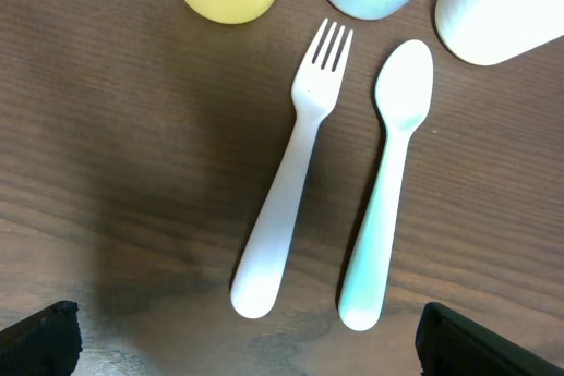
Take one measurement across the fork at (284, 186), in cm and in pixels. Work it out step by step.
Real span ≈ 16.6 cm
Opposite edges: (245, 316), (335, 24)
Span in the image = √((335 - 245)² + (316 - 24)²) = 306 px
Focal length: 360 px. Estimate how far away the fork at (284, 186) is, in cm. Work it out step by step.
Depth = focal length × real span / span in the image = 360 × 16.6 / 306 = 19.5 cm
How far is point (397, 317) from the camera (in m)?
0.18
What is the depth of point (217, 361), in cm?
16.8
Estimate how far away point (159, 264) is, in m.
0.17
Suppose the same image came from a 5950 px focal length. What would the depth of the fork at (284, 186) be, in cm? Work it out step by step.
Depth = focal length × real span / span in the image = 5950 × 16.6 / 306 = 322.8 cm
